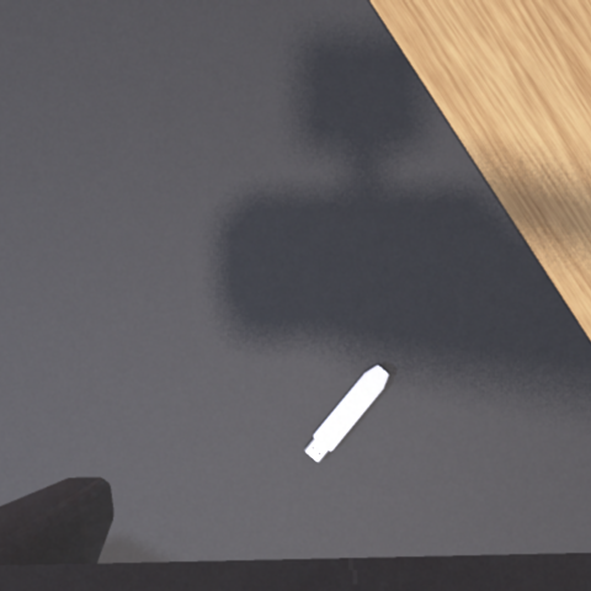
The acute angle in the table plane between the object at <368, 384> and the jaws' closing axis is 48°.
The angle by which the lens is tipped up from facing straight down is 7°.
